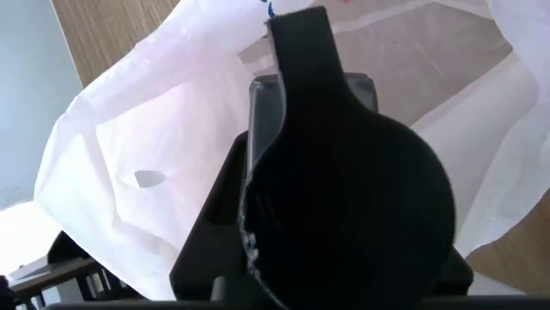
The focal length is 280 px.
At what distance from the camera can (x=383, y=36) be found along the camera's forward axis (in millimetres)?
226

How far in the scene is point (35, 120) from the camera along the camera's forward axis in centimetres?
97.3

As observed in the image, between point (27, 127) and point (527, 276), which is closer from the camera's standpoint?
point (527, 276)

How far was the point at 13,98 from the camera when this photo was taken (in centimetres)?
98.4

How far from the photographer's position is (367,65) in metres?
0.223

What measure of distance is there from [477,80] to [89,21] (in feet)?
0.999

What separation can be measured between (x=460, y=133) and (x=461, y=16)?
10.2cm

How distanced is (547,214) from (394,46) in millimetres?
168

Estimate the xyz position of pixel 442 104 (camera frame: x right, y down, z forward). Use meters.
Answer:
(0.119, -0.035, 0.198)

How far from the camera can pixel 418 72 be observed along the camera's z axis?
0.215 metres

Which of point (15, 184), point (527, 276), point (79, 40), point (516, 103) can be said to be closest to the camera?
point (516, 103)

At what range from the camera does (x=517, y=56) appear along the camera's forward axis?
175mm

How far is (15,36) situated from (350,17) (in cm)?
134.0

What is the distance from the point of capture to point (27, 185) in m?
0.925

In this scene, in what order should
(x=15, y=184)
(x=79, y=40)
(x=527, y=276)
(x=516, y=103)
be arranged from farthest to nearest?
1. (x=15, y=184)
2. (x=79, y=40)
3. (x=527, y=276)
4. (x=516, y=103)

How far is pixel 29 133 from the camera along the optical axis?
963 millimetres

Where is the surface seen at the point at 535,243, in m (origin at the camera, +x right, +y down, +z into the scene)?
(0.188, 0.064, 0.200)

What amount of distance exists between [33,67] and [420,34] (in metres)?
1.287

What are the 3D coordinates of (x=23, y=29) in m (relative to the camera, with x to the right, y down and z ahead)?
(-0.935, -0.465, 1.043)

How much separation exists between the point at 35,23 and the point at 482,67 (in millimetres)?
1417

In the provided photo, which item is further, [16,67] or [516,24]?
[16,67]

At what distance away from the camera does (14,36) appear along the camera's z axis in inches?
40.73
